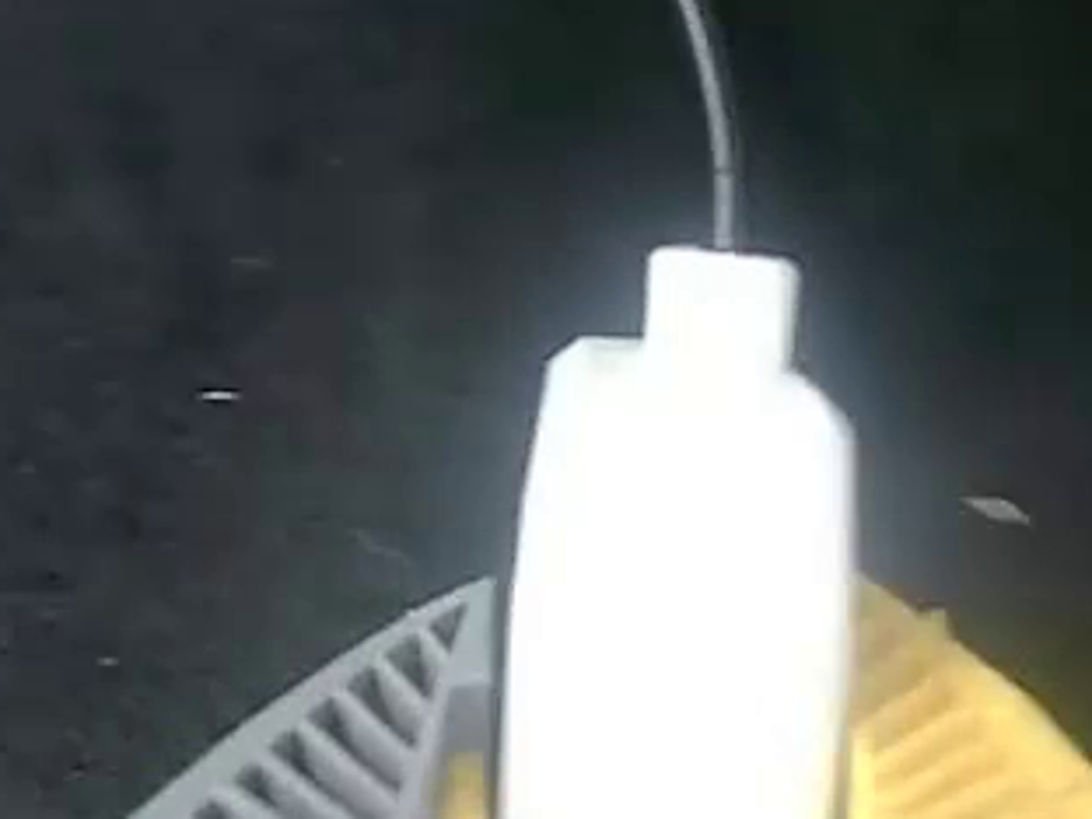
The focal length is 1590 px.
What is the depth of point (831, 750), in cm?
10.5
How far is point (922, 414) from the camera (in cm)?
13.5
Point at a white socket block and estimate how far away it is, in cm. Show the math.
Location: (677, 680)
Endpoints: (504, 684), (840, 707)
Size in the image = sqrt((840 - 504)^2 + (707 - 684)^2) = 337 px
Physical size ≈ 2.2 cm
Depth = focal length * physical size / size in the image = 1590 * 2.2 / 337 = 10.4 cm
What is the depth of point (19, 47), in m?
0.11
